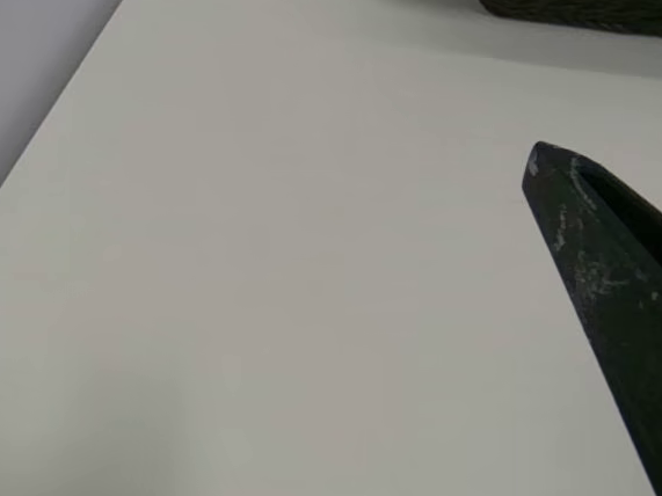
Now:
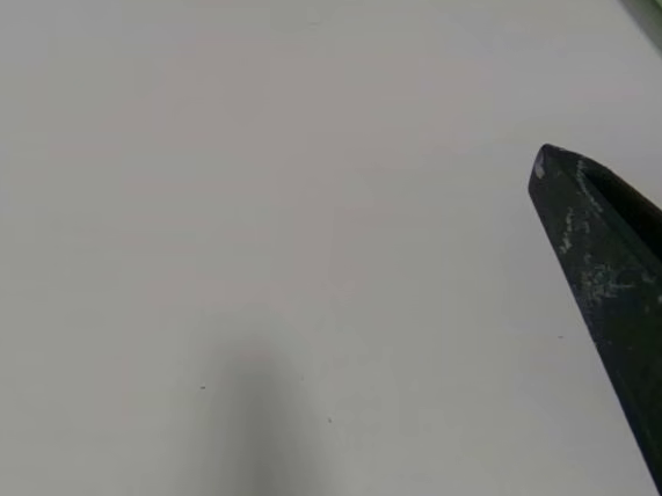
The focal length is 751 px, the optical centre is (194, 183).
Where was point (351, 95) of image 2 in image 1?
[536, 275]
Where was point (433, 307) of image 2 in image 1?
[560, 465]
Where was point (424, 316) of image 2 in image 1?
[552, 470]
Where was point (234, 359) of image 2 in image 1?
[410, 466]
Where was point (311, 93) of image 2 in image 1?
[504, 266]
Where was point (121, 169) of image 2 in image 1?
[351, 301]
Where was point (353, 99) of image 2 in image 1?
[536, 278]
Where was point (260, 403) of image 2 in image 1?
out of view
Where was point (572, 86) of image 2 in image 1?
out of view
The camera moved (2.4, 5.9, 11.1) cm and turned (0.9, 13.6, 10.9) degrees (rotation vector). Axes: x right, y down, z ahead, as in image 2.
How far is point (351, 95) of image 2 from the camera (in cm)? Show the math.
Match in image 1: (536, 275)
Lens distortion: small
With the camera's turn undone = (536, 275) rotated by (-0.9, -13.6, -10.9) degrees = (351, 234)
Shift in y = 234 − 95 = 139 px
Pixels from centre = 234 − 183 = 51 px
Depth = (focal length × move down − pixels from centre × move ahead) / shift = (751 × 5.9 − 51 × 11.1) / 139 = (4430.9 − 566.1) / 139 = 3864.8 / 139 = 27.8 cm
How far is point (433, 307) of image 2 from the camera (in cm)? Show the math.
Match in image 1: (560, 465)
Lens distortion: small
With the camera's turn undone = (560, 465) rotated by (-0.9, -13.6, -10.9) degrees = (403, 401)
Shift in y = 401 − 307 = 94 px
Pixels from centre = 401 − 183 = 218 px
Depth = (focal length × move down − pixels from centre × move ahead) / shift = (751 × 5.9 − 218 × 11.1) / 94 = (4430.9 − 2419.8) / 94 = 2011.1 / 94 = 21.4 cm
